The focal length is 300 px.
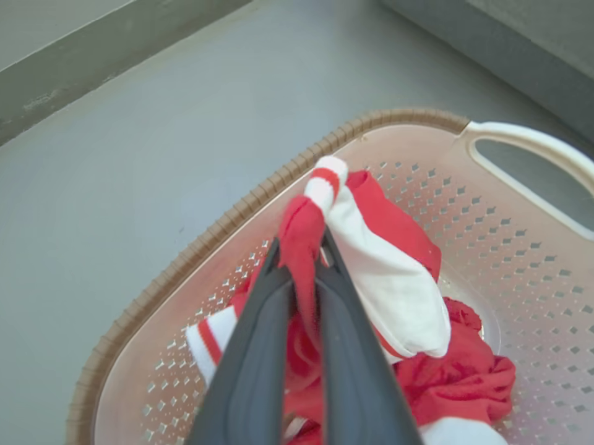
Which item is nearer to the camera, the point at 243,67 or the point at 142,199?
the point at 142,199

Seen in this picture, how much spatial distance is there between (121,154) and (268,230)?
269 mm

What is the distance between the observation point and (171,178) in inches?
13.20

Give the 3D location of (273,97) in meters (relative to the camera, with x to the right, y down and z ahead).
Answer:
(-0.031, -0.162, 0.381)

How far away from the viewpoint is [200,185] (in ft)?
1.089

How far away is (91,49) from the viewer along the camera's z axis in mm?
353

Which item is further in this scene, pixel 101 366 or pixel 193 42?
pixel 193 42

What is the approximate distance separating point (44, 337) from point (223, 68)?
36.9cm

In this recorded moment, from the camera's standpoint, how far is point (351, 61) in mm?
407

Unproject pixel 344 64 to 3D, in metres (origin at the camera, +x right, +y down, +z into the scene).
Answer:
(0.066, -0.217, 0.404)

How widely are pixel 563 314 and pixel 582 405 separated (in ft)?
0.195

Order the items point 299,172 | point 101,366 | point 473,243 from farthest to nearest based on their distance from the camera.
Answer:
point 473,243, point 299,172, point 101,366

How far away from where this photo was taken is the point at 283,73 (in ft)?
1.302

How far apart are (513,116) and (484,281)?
239 millimetres

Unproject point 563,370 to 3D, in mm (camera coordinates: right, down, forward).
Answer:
(177, 99, 196)

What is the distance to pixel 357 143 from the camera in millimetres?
198

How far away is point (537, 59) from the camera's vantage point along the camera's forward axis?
11.20 inches

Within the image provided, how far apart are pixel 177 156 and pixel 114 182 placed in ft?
0.249

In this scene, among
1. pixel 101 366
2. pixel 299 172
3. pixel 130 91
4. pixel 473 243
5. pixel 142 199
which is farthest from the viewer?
pixel 130 91

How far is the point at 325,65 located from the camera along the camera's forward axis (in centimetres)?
40.3

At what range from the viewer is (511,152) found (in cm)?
35.0

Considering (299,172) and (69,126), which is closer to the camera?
(299,172)

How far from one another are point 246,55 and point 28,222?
13.24 inches
